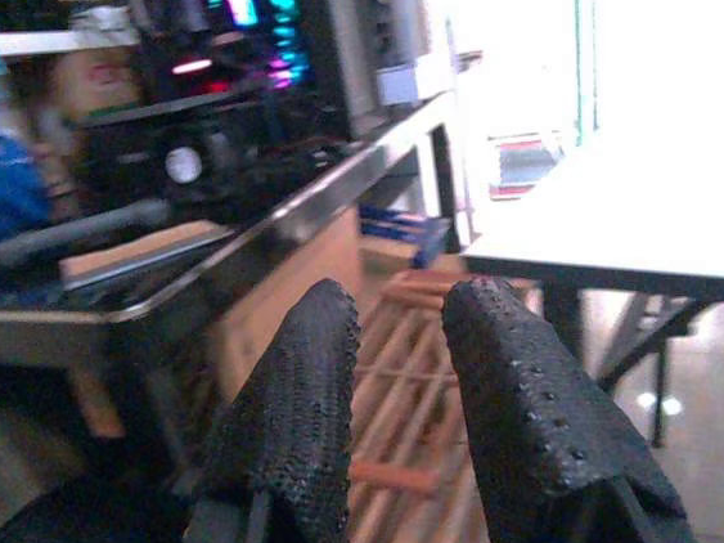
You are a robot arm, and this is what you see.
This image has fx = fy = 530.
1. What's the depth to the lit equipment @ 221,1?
The depth is 105.4 centimeters.
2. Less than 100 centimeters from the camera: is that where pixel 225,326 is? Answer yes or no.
Yes
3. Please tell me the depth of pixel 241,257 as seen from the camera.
That's 58.2 centimeters.
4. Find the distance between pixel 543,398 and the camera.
Close to 6.4 centimeters.
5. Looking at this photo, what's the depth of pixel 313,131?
It's about 95.1 centimeters away.
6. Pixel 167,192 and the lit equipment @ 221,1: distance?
Straight line: 52.6 centimeters.
